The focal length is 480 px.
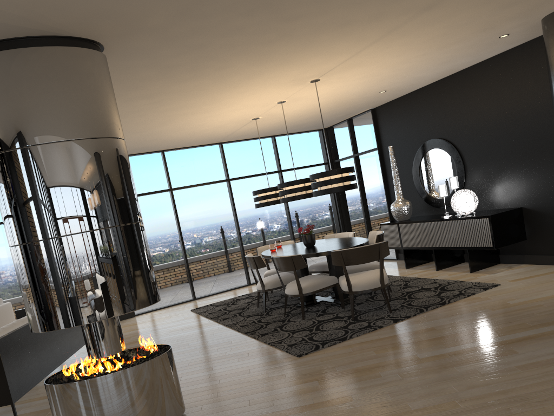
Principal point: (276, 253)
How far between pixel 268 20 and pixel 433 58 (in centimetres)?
293

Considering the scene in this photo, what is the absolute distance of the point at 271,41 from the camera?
12.9 ft

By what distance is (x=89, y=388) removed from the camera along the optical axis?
3.17 metres

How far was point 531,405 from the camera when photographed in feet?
9.08

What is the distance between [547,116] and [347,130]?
4.07 m

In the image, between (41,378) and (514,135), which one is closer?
(41,378)

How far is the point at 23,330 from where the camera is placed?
14.9 ft

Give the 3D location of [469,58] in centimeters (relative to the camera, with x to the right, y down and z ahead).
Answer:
(243, -245, 602)

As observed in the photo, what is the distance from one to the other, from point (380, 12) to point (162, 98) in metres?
2.40

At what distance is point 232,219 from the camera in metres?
9.02

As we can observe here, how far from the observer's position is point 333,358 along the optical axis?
4.20 metres

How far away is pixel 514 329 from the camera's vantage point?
4034 mm

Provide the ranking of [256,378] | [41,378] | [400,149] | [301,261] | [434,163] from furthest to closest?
[400,149], [434,163], [301,261], [41,378], [256,378]

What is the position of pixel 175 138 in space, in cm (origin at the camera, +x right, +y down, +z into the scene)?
(-161, -182, 757)

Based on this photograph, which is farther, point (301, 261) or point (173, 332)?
point (173, 332)

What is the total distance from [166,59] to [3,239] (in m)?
6.22

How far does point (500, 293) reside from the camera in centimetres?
520

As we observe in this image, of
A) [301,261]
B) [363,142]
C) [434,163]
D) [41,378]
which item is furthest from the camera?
[363,142]

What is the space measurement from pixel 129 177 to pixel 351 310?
2900 mm

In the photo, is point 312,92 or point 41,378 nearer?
point 41,378

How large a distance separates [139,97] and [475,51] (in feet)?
12.9

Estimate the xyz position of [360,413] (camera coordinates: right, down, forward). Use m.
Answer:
(0.54, 1.03, 3.08)

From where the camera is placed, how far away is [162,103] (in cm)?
523
